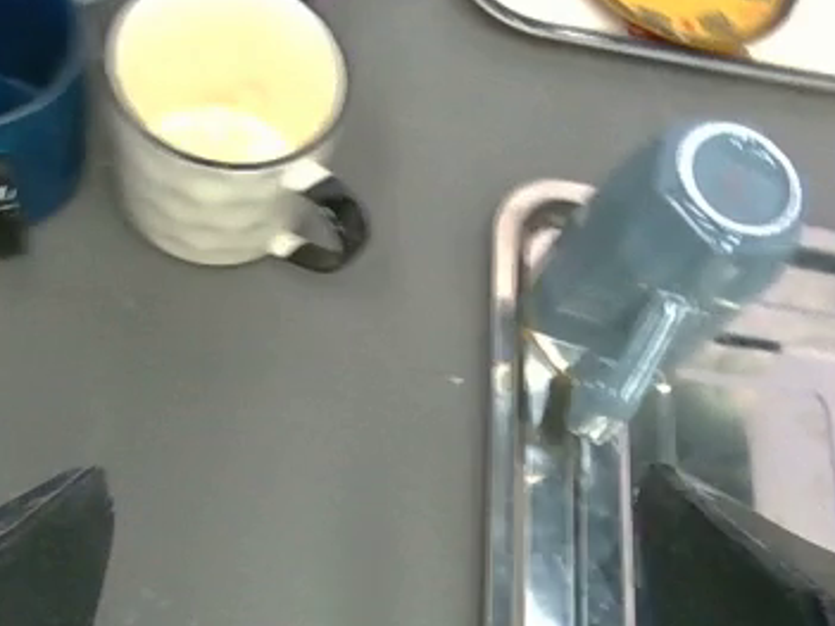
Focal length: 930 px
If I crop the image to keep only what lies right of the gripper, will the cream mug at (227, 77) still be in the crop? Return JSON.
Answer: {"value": "no"}
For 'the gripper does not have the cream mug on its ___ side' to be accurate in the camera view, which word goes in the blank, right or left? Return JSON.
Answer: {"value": "right"}
